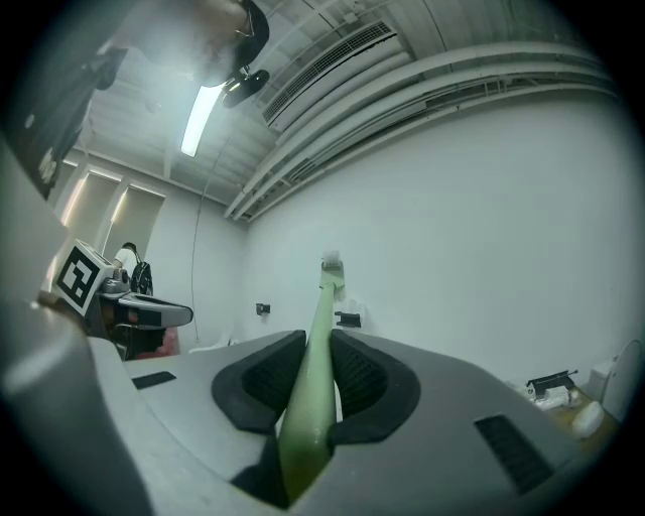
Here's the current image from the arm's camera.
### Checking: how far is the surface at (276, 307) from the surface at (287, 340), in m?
1.68

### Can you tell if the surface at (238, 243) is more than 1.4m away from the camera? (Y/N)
Y

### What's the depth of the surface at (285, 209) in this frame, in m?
1.96

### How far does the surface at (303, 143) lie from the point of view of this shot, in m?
1.28

